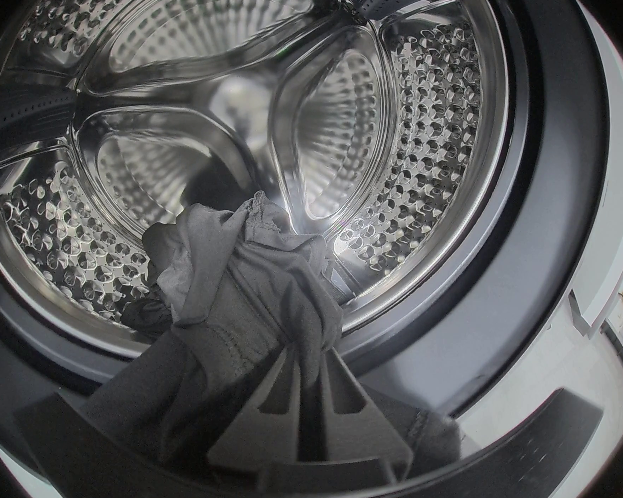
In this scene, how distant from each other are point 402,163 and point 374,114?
101 millimetres

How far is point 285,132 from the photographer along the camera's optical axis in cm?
22.0

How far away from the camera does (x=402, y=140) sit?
26.1 cm

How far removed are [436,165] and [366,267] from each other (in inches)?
7.16

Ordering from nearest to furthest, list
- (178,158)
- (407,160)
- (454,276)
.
(454,276)
(178,158)
(407,160)

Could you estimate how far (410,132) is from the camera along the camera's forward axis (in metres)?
0.243

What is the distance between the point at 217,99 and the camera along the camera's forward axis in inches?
6.65

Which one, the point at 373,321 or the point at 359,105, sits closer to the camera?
the point at 373,321

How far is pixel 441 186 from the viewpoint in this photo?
216 mm

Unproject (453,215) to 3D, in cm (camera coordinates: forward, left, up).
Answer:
(11.6, -10.6, 2.5)

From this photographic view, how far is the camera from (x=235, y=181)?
22.8 cm

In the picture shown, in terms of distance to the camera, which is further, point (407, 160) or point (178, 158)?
point (407, 160)

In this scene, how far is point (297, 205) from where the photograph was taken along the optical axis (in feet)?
0.963

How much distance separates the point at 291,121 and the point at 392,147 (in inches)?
7.05

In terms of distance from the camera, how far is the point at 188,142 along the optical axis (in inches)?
7.48

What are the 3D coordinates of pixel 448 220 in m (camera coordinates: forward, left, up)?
(0.120, -0.104, 0.021)

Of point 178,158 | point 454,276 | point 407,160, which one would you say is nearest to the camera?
point 454,276

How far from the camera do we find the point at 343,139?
0.934ft

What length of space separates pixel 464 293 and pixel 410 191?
8.10 inches

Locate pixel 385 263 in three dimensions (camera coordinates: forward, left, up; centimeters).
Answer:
(25.3, -10.6, -2.0)

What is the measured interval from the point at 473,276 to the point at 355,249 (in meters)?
0.213

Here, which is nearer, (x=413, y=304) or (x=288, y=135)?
(x=413, y=304)

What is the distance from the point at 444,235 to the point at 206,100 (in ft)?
0.937
